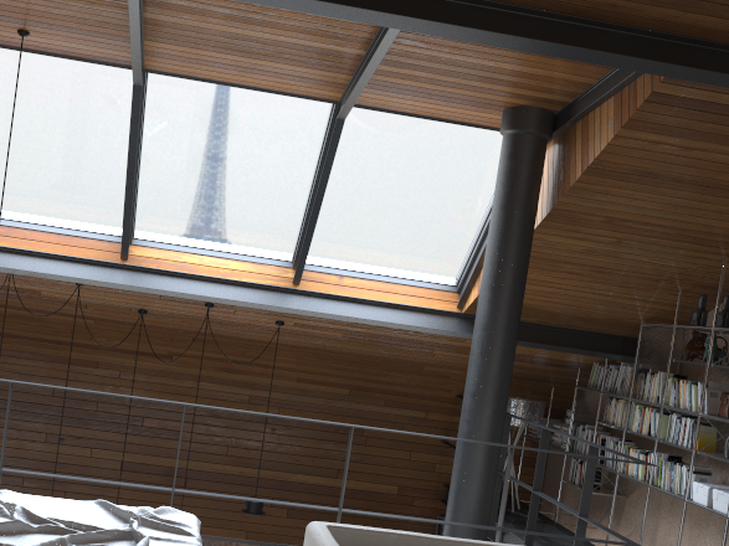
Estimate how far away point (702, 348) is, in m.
7.57
